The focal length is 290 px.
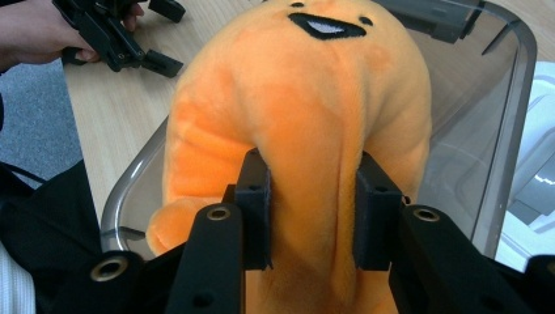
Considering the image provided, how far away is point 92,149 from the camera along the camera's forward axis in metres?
0.30

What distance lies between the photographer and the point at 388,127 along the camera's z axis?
10.2 centimetres

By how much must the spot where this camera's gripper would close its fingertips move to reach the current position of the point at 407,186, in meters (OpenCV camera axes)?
(0.046, 0.006, 0.007)

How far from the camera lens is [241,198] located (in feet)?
0.25

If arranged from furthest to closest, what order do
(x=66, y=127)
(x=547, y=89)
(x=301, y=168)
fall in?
(x=66, y=127)
(x=547, y=89)
(x=301, y=168)

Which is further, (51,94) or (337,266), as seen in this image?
(51,94)

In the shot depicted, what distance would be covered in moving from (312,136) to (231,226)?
0.117ft

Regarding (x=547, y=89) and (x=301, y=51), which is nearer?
(x=301, y=51)

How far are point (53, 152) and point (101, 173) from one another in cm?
100.3

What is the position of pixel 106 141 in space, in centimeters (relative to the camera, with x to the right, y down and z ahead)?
(-18.2, -1.6, 30.3)

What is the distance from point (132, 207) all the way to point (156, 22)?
336mm

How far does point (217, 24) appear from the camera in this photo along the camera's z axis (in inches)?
14.61

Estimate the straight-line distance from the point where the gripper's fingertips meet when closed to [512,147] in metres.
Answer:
0.11

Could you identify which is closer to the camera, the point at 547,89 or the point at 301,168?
the point at 301,168

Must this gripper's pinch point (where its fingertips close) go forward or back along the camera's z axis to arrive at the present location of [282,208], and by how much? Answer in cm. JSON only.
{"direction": "back", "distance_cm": 2.5}

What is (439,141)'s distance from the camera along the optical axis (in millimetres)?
278

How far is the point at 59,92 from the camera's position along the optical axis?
117.5 cm

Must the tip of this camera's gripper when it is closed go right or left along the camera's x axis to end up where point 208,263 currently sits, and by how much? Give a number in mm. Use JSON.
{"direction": "left", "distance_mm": 22}

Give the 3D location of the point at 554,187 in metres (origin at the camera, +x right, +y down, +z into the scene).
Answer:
(0.211, 0.024, 0.216)

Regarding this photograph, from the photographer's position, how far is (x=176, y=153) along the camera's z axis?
0.372ft

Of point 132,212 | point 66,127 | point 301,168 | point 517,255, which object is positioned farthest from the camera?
point 66,127

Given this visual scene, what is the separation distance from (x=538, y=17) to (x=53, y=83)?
153.5cm

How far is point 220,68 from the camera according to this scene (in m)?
0.09

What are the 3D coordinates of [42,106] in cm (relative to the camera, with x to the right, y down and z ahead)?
(-95.0, -20.3, 114.4)

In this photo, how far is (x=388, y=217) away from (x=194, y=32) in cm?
36.8

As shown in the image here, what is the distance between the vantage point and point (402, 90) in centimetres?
9.7

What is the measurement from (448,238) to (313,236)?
1.48 inches
